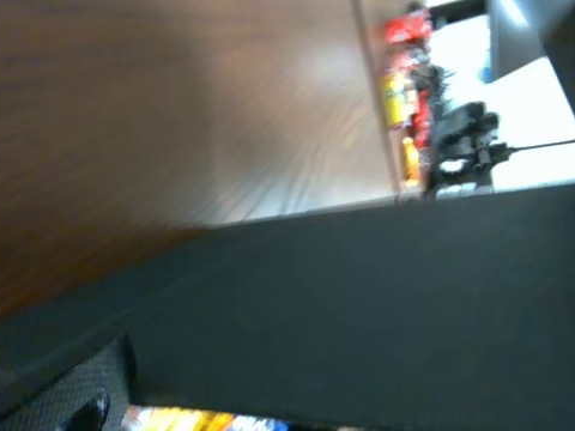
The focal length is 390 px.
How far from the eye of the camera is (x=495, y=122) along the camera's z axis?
1.511 meters

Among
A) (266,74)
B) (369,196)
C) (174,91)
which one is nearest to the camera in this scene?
(174,91)

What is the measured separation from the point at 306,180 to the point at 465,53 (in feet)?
5.302

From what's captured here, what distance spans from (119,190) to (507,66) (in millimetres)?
1747

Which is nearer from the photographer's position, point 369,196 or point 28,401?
point 28,401

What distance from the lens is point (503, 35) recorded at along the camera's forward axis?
1.414 meters

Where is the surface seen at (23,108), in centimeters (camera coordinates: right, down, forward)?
(-13.1, -5.3, 20.0)

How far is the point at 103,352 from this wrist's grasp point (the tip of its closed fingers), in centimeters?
4.6

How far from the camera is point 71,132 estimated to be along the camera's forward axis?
0.222m

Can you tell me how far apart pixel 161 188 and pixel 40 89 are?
92 mm

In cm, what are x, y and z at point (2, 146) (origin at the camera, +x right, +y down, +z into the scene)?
(-13.4, -3.3, 19.1)

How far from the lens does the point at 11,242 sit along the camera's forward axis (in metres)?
0.190

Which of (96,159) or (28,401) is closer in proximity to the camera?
(28,401)

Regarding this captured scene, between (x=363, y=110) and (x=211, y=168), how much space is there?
489mm

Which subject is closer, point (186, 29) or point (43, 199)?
point (43, 199)

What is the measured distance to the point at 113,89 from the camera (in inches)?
9.75

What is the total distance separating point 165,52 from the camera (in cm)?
29.1

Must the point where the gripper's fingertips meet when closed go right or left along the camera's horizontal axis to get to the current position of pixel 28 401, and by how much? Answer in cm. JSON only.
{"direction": "left", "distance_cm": 4.8}

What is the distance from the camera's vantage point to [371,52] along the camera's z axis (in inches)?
32.79

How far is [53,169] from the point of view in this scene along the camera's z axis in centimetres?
21.1

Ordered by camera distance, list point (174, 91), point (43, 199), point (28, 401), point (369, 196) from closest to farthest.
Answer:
point (28, 401)
point (43, 199)
point (174, 91)
point (369, 196)

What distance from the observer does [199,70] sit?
0.322 metres

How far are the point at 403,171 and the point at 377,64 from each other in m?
0.284

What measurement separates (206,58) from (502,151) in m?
1.308

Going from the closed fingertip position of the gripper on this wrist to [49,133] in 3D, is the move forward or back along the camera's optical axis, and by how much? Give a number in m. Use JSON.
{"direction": "forward", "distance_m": 0.116}

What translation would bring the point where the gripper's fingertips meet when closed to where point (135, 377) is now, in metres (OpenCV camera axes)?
(-0.046, 0.010, 0.013)

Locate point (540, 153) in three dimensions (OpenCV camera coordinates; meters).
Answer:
(1.146, -0.279, 1.683)
